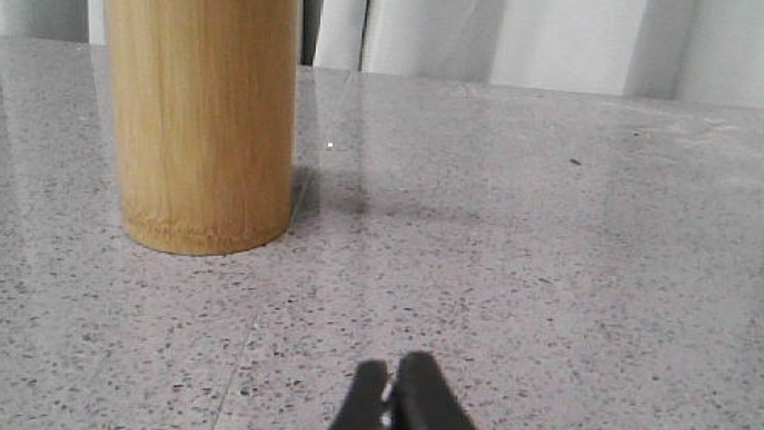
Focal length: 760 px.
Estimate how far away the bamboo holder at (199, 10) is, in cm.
31.7
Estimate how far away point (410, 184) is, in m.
0.441
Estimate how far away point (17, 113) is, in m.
0.492
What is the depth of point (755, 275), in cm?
36.8
